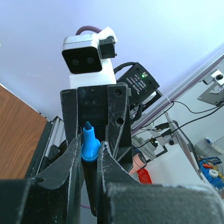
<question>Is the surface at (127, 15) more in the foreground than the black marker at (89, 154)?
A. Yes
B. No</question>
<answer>B</answer>
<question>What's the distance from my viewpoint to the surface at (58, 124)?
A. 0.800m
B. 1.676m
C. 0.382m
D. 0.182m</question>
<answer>A</answer>
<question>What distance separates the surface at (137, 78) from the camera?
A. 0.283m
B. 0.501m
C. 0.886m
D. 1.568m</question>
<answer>A</answer>
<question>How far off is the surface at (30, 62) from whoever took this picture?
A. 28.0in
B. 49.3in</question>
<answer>A</answer>
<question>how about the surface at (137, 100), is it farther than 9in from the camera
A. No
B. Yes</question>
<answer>B</answer>
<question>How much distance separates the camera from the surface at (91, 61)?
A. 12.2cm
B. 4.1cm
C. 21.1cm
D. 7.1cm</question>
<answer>C</answer>
